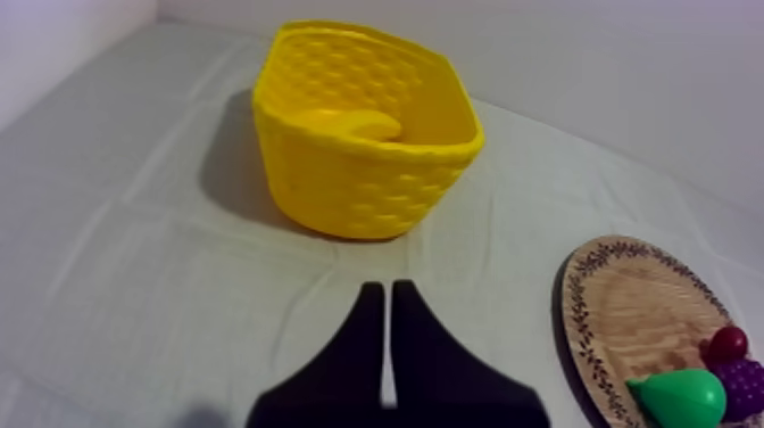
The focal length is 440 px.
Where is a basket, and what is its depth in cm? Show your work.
Position in the image: (356, 184)
Endpoints: (254, 96), (461, 172)
Apparent size = sqrt((461 - 254)**2 + (172 - 96)**2) = 221 px
Physical size ~ 17.2 cm
Distance from the camera = focal length * physical size / apparent size = 440 * 17.2 / 221 = 34.2 cm
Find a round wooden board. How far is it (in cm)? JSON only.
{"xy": [640, 307], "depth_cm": 42.4}
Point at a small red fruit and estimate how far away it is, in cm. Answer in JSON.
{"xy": [728, 348], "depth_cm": 36.4}
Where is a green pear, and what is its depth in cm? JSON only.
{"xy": [680, 395], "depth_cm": 29.3}
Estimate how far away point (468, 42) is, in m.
0.653
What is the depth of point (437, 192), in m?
0.366
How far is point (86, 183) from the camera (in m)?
0.354
